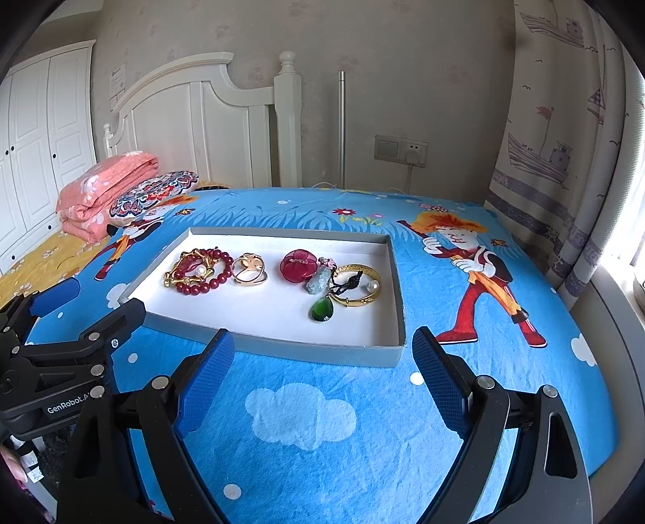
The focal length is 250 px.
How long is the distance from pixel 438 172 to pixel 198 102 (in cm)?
99.3

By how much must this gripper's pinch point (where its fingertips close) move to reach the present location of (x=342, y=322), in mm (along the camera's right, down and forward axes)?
(16, 16, 101)

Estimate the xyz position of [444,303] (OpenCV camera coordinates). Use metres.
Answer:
(0.133, 0.041, 0.250)

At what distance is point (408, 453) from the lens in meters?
0.129

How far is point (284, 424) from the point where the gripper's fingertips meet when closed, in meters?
0.086

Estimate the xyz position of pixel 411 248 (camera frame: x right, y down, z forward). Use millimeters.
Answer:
(125, -25, 341)

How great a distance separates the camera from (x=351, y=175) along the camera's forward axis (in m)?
0.837

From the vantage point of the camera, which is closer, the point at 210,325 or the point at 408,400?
the point at 408,400

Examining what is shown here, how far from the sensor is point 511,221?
0.441 m

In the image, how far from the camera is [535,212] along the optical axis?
38.7cm

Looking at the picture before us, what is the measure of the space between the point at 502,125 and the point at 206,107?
3.635ft

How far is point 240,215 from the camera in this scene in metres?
0.434

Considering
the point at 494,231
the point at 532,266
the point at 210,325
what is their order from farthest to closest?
the point at 494,231, the point at 532,266, the point at 210,325

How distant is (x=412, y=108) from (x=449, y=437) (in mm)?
826

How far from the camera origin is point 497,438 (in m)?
0.042

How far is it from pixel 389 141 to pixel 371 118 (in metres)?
0.098

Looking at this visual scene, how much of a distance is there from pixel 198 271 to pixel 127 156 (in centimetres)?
111.9

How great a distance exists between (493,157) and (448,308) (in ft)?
2.279

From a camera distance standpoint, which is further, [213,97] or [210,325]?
[213,97]

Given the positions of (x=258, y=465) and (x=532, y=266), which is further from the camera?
(x=532, y=266)

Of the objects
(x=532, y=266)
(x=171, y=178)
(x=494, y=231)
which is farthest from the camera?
(x=171, y=178)

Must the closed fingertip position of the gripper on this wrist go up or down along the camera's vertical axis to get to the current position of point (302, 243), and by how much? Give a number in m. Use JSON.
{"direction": "up", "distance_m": 0.067}

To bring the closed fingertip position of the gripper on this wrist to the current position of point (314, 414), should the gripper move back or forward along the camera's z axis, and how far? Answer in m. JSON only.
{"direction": "forward", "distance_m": 0.030}

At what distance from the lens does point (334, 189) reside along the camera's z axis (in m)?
0.525

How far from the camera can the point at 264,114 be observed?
2.470 feet

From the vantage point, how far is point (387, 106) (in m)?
0.661

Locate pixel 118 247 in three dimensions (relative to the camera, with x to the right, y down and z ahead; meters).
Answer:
(-0.396, -0.037, 0.357)
